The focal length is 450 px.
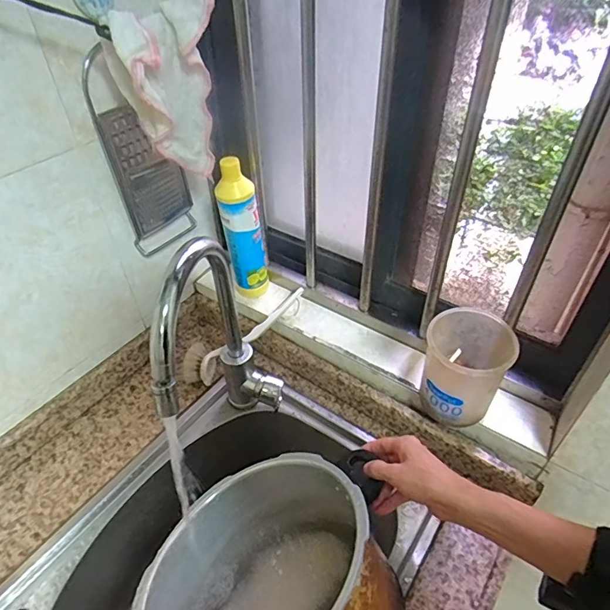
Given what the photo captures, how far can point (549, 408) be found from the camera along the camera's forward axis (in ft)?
2.00

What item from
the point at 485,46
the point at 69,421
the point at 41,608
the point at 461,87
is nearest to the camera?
the point at 485,46

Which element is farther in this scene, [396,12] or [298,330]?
[298,330]

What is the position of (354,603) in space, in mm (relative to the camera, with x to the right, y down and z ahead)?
(43, 260, 393)

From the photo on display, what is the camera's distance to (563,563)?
0.38 metres

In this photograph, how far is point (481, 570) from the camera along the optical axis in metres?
0.54

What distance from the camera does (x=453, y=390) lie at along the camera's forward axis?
21.23 inches

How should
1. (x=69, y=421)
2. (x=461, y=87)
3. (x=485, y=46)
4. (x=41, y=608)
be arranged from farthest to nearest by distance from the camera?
(x=69, y=421)
(x=41, y=608)
(x=461, y=87)
(x=485, y=46)

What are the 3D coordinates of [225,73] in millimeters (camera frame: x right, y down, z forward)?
(-119, -346, 673)

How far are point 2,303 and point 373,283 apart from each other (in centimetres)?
50.0

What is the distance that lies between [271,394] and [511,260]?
14.87 inches

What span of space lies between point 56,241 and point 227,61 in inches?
13.87

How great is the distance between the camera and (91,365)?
27.31 inches

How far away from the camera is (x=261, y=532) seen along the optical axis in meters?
0.58

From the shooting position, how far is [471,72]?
0.45 metres

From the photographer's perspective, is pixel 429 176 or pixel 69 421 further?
pixel 69 421

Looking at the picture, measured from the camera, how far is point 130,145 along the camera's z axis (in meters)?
0.59

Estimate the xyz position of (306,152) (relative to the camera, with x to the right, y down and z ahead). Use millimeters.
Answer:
(2, -207, 611)

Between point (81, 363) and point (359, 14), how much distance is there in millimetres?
608

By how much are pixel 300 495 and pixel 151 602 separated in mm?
195

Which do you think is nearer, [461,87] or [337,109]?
[461,87]

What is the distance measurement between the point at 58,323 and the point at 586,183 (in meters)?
1.22

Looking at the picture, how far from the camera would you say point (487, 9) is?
1.337ft
